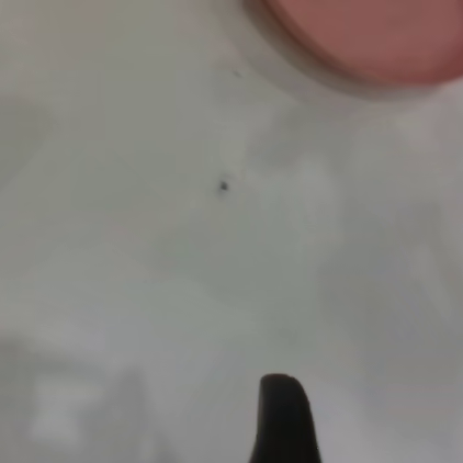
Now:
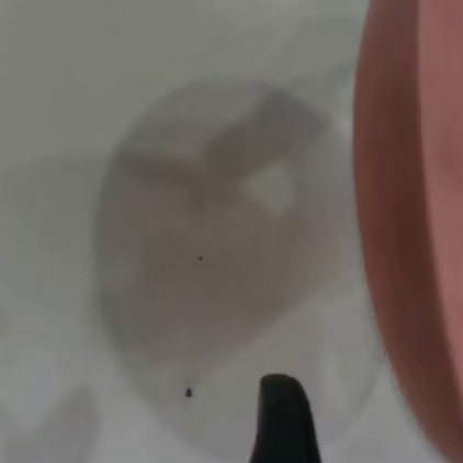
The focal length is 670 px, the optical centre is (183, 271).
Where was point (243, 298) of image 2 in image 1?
[278, 106]
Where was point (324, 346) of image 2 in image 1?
[362, 149]
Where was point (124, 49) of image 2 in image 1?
out of view
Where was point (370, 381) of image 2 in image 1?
[410, 182]
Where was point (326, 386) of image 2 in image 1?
[365, 186]
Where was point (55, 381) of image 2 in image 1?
[107, 180]
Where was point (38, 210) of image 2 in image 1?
[78, 28]
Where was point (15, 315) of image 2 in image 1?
[67, 123]
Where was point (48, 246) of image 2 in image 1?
[90, 61]
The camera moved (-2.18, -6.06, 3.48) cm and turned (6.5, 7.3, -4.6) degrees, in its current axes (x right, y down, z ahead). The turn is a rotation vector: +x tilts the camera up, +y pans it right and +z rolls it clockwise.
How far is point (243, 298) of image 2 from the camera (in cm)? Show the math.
Match in image 1: (278, 106)
Lens distortion: small
Corrected for the turn = (278, 106) rotated by (-6.5, -7.3, 4.6) degrees = (200, 191)
Disparity in y = 191 - 298 = -107 px
Pixels from centre = 191 - 271 = -80 px
Depth = (focal length * move down - pixels from centre * move ahead) / disparity = (670 * (-6.06) - (-80) * 3.48) / (-107) = (-4060.2 - (-278.4)) / (-107) = -3781.8 / (-107) = 35.3 cm
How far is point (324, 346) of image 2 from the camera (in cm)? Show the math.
Match in image 1: (362, 149)
Lens distortion: small
Corrected for the turn = (362, 149) rotated by (-6.5, -7.3, 4.6) degrees = (277, 239)
Disparity in y = 239 - 346 = -107 px
Pixels from centre = 239 - 271 = -32 px
Depth = (focal length * move down - pixels from centre * move ahead) / disparity = (670 * (-6.06) - (-32) * 3.48) / (-107) = (-4060.2 - (-111.36)) / (-107) = -3948.84 / (-107) = 36.9 cm
